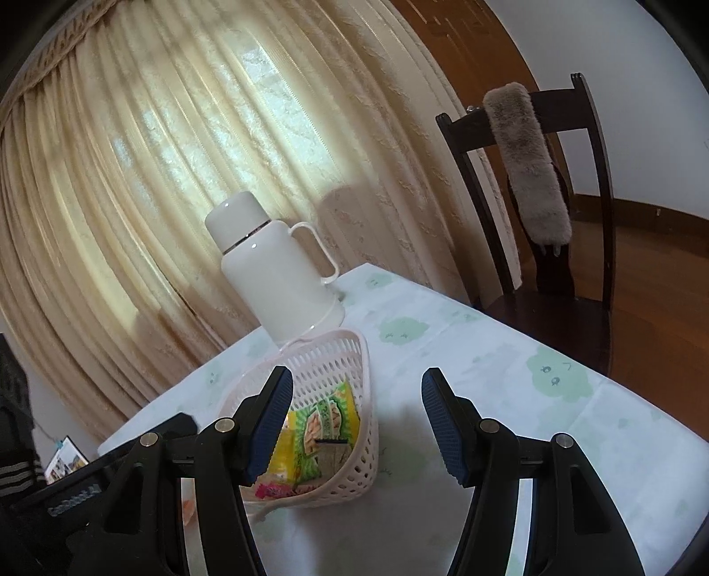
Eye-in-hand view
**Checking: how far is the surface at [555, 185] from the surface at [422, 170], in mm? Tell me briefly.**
The surface at [422, 170] lies at a distance from the surface at [555, 185] of about 685 mm.

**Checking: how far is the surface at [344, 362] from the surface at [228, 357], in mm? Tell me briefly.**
The surface at [228, 357] lies at a distance from the surface at [344, 362] of about 359 mm.

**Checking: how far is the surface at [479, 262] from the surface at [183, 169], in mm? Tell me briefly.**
The surface at [183, 169] lies at a distance from the surface at [479, 262] of about 1242 mm.

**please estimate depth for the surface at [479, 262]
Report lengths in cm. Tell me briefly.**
The z-distance from the camera to the surface at [479, 262] is 111.0 cm.

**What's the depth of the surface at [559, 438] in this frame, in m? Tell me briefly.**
From where the picture was taken, the surface at [559, 438] is about 0.060 m away.

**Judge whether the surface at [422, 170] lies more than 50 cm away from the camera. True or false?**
true

